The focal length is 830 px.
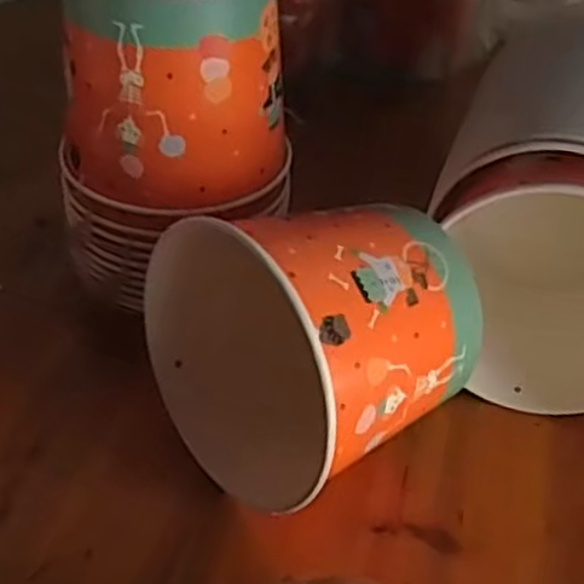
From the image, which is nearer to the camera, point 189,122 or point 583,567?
point 583,567

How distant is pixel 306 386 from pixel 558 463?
22.0 centimetres

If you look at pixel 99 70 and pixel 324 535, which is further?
pixel 99 70

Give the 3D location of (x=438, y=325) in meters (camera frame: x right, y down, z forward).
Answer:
(0.079, 0.018, 0.445)

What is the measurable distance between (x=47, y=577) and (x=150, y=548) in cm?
5.5

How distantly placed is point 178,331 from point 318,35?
506mm

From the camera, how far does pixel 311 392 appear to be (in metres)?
0.383

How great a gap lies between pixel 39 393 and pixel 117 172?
152mm

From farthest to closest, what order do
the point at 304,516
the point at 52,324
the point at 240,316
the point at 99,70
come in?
the point at 52,324 > the point at 99,70 > the point at 304,516 > the point at 240,316

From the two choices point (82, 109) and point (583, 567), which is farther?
point (82, 109)

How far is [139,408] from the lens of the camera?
53.1 cm

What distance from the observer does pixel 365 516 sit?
0.471 m

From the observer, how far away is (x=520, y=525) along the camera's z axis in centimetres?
47.9

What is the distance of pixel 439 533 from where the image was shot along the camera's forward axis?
468 millimetres

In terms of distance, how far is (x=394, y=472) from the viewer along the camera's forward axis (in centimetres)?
50.1

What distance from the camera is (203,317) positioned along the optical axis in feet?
1.501

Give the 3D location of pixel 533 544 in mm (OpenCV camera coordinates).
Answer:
(139, 145, 467)

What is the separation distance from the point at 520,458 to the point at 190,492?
208 millimetres

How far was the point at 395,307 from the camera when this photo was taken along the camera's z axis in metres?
0.424

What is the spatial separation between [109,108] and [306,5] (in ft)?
1.234

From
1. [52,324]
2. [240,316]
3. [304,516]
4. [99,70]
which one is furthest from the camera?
[52,324]

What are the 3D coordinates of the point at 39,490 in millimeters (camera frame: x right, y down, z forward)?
(-147, 115, 478)

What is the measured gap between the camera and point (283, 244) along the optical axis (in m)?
0.411
